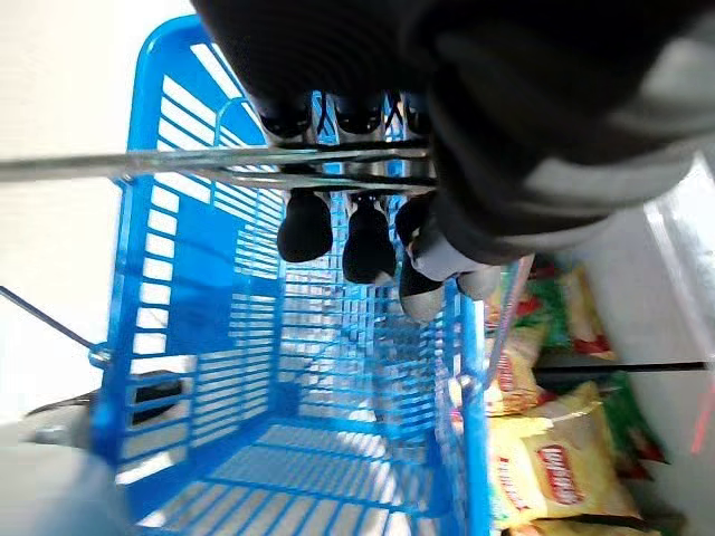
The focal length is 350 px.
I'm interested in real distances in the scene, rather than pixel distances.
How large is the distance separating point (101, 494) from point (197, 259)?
17.6 centimetres

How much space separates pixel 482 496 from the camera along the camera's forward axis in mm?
167

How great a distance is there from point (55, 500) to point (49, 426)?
6.0 centimetres

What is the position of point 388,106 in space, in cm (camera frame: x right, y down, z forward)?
(0.8, -6.4, 12.3)

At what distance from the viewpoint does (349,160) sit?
10.8cm

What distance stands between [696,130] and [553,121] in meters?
0.018

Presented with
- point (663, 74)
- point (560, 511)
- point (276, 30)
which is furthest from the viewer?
point (560, 511)

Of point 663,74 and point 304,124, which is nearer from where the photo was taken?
point 663,74

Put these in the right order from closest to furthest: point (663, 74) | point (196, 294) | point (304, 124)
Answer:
point (663, 74), point (304, 124), point (196, 294)

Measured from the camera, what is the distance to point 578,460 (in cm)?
42.4

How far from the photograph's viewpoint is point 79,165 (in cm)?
11.1

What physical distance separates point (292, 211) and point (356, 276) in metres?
0.033

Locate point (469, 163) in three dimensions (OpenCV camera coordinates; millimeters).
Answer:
(18, -22, 61)

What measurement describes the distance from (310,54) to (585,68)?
4.7 centimetres

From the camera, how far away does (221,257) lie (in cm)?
32.2

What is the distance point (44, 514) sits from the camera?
134 mm

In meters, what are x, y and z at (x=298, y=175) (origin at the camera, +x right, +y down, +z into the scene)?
(-0.022, -0.036, 0.113)

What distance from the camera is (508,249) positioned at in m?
0.076

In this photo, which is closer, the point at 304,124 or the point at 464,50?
the point at 464,50

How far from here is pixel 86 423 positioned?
0.199 metres

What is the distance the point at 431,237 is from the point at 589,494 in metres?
0.473

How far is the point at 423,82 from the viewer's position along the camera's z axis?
6.6 centimetres

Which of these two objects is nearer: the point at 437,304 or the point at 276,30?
the point at 276,30
